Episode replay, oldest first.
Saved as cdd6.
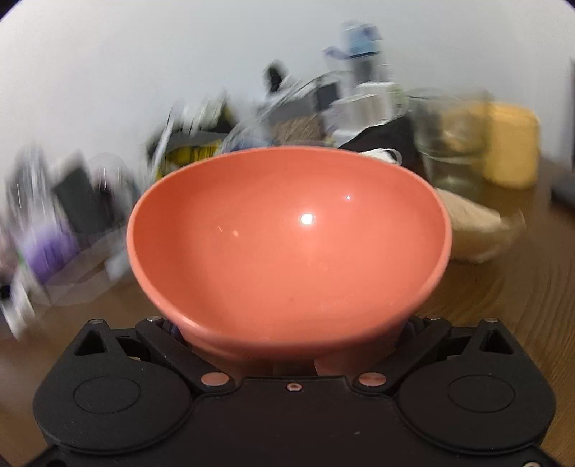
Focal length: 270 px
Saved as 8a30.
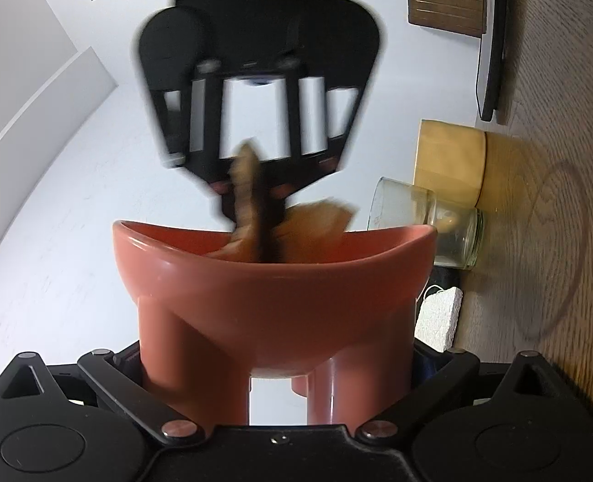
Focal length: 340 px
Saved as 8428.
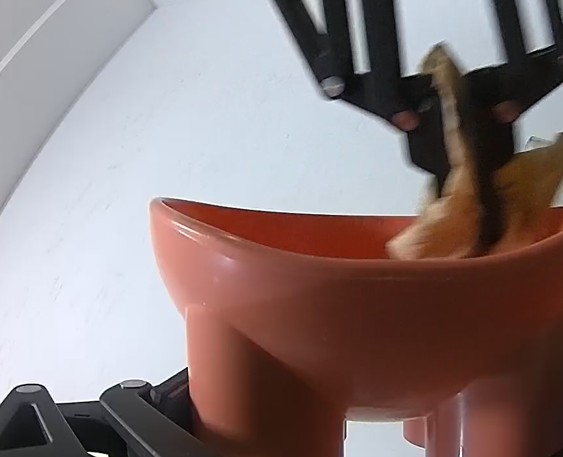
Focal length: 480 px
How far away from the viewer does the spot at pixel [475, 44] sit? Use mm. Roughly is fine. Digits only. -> 960
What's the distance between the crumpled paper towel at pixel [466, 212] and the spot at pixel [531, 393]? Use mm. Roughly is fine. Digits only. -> 55
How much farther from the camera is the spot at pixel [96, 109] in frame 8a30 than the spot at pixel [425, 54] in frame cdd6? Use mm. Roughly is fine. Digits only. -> 984
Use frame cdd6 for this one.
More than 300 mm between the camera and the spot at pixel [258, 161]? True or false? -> False.
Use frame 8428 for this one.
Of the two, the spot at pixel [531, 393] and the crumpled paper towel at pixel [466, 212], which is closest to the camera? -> spot at pixel [531, 393]
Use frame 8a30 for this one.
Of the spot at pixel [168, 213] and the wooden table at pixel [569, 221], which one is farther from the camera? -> spot at pixel [168, 213]
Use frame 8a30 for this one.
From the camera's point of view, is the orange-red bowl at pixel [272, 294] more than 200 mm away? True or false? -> False.
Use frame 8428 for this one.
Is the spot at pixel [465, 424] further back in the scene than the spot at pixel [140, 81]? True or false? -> False.
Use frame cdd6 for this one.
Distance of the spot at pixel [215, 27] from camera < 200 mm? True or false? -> False.
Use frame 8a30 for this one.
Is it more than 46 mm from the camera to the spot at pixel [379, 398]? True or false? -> True.
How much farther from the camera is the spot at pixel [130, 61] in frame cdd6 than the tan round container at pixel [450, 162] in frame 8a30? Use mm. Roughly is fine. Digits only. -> 83
